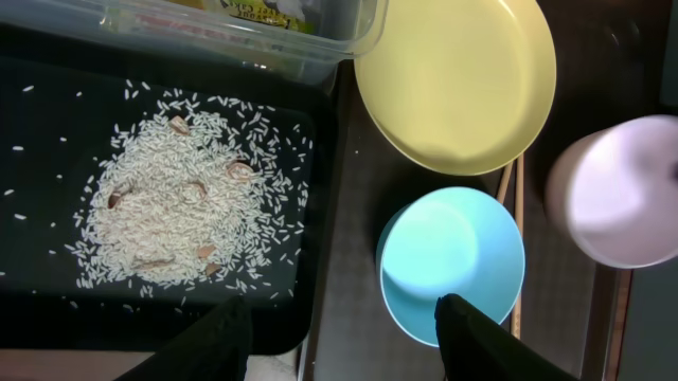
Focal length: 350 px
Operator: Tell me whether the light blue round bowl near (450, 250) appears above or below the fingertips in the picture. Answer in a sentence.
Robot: The light blue round bowl near (450, 250) appears above the fingertips in the picture.
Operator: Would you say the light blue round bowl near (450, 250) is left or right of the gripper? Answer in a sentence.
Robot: The lateral correction needed for the light blue round bowl near (450, 250) is to the right.
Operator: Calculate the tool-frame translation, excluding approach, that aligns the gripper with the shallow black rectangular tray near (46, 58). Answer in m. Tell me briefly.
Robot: Go 0.195 m left and 0.052 m up.
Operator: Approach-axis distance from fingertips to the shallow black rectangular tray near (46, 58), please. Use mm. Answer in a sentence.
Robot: To be level with the shallow black rectangular tray near (46, 58), the gripper must still advance 169 mm.
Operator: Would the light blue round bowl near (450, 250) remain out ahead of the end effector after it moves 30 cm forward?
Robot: No.
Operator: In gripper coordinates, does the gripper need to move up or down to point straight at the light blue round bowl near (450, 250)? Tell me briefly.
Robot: You'd move down.
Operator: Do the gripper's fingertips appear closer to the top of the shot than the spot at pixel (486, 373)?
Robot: Yes.
